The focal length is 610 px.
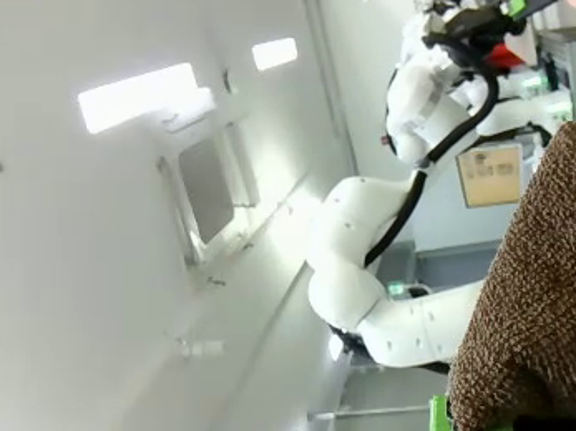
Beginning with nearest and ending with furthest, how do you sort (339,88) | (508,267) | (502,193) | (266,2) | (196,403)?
(508,267)
(196,403)
(502,193)
(266,2)
(339,88)

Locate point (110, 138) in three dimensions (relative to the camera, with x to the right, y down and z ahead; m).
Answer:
(-0.775, -0.339, 2.556)

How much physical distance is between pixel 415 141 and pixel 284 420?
2896 mm

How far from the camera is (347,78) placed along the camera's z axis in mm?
5579

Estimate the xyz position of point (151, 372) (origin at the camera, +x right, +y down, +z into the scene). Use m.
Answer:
(-0.596, 0.666, 2.512)

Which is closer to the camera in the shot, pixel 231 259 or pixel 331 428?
pixel 231 259

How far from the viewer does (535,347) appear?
11.5cm

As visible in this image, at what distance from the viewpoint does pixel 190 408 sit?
2.712 meters

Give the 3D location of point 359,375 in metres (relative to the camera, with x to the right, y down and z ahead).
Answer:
(0.562, 1.285, 4.719)

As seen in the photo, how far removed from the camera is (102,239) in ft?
7.842

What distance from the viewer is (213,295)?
3.133 m

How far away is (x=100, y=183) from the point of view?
2446mm

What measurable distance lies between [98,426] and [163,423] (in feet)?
1.401

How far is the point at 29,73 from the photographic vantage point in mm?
2115

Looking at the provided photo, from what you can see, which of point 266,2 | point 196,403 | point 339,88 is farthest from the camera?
point 339,88

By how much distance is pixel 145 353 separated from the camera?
2.510 meters

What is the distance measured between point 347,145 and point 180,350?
3.398m

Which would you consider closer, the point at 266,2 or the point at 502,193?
the point at 502,193

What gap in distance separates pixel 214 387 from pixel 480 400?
2.983m

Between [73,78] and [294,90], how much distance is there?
8.765 feet

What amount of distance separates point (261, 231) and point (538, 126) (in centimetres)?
200.3

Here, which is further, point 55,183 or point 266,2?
point 266,2

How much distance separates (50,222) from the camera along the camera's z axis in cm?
212.7
